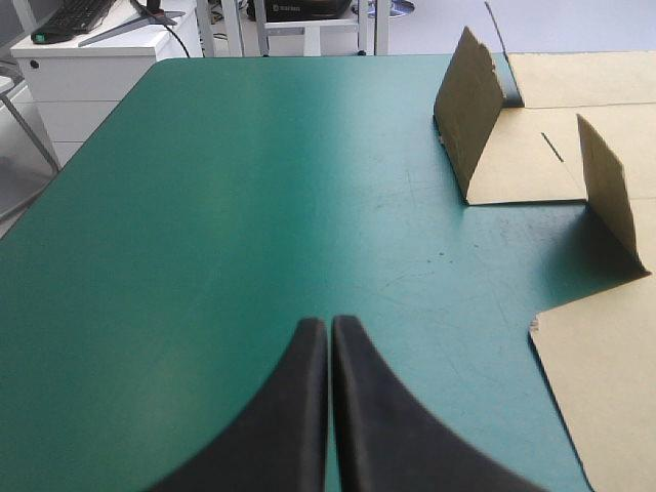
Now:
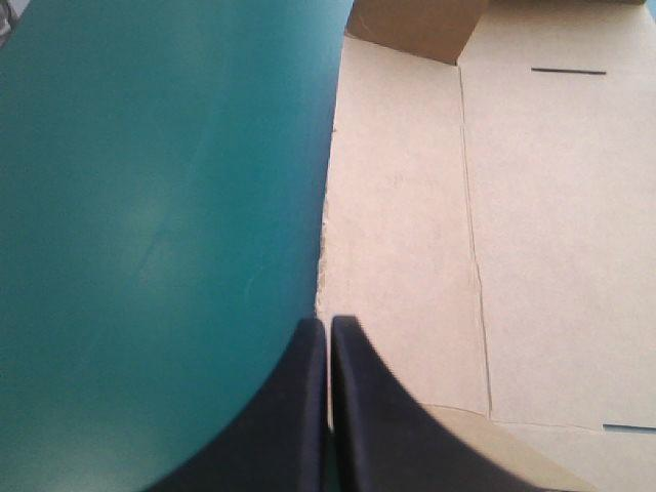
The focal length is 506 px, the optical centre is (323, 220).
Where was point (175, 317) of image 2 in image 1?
[190, 401]
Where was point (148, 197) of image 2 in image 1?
[173, 295]
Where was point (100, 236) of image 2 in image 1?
[126, 329]
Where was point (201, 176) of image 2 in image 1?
[223, 278]
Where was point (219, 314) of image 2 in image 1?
[233, 398]
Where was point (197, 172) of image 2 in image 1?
[220, 275]
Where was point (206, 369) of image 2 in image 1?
hidden
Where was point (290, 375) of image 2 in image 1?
on the gripper
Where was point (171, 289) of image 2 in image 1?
[188, 375]
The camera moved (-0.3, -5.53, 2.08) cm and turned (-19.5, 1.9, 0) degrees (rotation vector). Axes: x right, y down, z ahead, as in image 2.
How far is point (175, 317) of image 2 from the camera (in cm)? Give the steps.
Match in image 1: (190, 401)
Lens distortion: small
Without the rotation = (190, 401) rotated by (19.5, -1.9, 0) degrees = (180, 222)
Disparity in y = 222 − 317 = -95 px
Pixels from centre = 222 − 220 = 2 px
Depth = (focal length × move down − pixels from centre × move ahead) ÷ disparity = (506 × (-5.53) − 2 × 2.08) ÷ (-95) = (-2798.18 − 4.16) ÷ (-95) = -2802.34 ÷ (-95) = 29.5 cm
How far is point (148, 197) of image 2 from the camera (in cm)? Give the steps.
Match in image 1: (173, 295)
Lens distortion: small
Without the rotation = (173, 295) rotated by (19.5, -1.9, 0) degrees = (153, 121)
Disparity in y = 121 − 197 = -76 px
Pixels from centre = 121 − 220 = -99 px
Depth = (focal length × move down − pixels from centre × move ahead) ÷ disparity = (506 × (-5.53) − (-99) × 2.08) ÷ (-76) = (-2798.18 − (-205.92)) ÷ (-76) = -2592.26 ÷ (-76) = 34.1 cm
